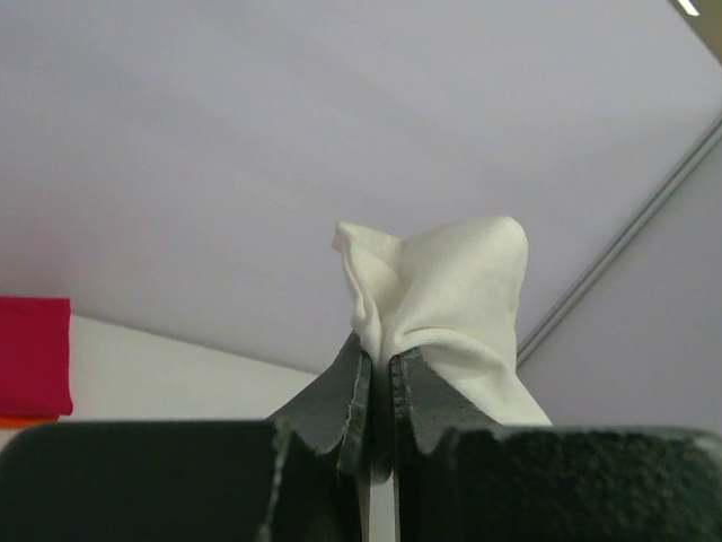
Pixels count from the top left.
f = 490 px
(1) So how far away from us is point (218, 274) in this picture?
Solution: 33.3 in
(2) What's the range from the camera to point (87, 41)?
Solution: 23.7 in
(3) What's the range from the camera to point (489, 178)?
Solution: 33.5 in
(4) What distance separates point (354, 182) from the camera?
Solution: 31.4 in
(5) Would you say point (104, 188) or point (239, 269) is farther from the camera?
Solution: point (239, 269)
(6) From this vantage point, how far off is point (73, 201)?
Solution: 28.3 in
